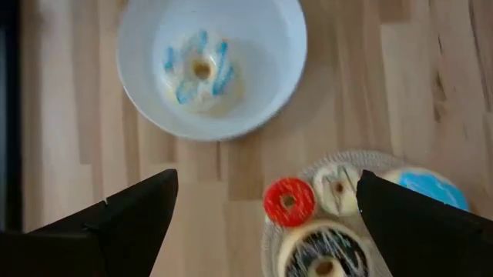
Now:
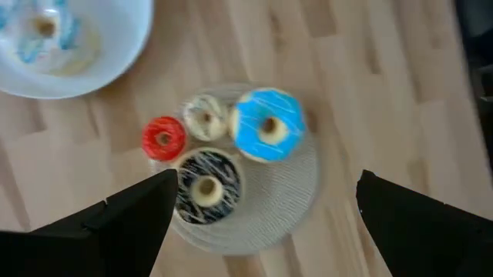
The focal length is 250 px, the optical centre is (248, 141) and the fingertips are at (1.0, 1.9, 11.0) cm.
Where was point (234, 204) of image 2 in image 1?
out of view
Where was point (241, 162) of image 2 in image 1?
[372, 253]
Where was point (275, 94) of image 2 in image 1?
[436, 182]
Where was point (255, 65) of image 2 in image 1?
[405, 135]
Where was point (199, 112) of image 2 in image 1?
[333, 181]
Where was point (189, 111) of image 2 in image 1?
[322, 178]
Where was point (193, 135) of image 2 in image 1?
[321, 205]
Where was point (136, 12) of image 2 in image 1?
[285, 64]
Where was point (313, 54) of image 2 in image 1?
[486, 133]
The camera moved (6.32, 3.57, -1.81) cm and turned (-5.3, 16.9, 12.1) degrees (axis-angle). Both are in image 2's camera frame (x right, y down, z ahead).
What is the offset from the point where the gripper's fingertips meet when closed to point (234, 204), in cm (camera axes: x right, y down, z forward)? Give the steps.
Same point in image 1: out of view, so can't triangulate
Depth by eye ≈ 25.4 cm
Right of the camera = (x − centre x) × depth ÷ focal length = (234 − 248) × 25.4 ÷ 250 = -1.4 cm
Down from the camera = (y − centre y) × depth ÷ focal length = (204 − 141) × 25.4 ÷ 250 = 6.4 cm
From the fingertips = (right, down, depth) − fingertips = (-1.4, 6.4, 25.4) − (1.0, 1.9, 11.0) = (-2.4, 4.5, 14.4) cm
Between the fingers? no
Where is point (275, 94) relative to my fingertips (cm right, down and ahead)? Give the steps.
Same point in image 1: (436, 182)
Lens distortion: small
Without the rotation = (436, 182) rotated by (5.3, -16.9, -12.1) degrees = (340, 127)
Parallax in x = 340 − 275 = 65 px
Pixels from centre = 340 − 248 = 92 px
Depth = (focal length × move right − pixels from centre × move ahead) ÷ parallax = (250 × 6.32 − 92 × (-1.81)) ÷ 65 = (1580 − (-166.52)) ÷ 65 = 1746.52 ÷ 65 = 26.9 cm
Right of the camera = (x − centre x) × depth ÷ focal length = (275 − 248) × 26.9 ÷ 250 = 2.9 cm
Down from the camera = (y − centre y) × depth ÷ focal length = (94 − 141) × 26.9 ÷ 250 = -5.1 cm
From the fingertips = (right, down, depth) − fingertips = (2.9, -5.1, 26.9) − (1.0, 1.9, 11.0) = (1.9, -7.0, 15.9) cm
Between the fingers? no
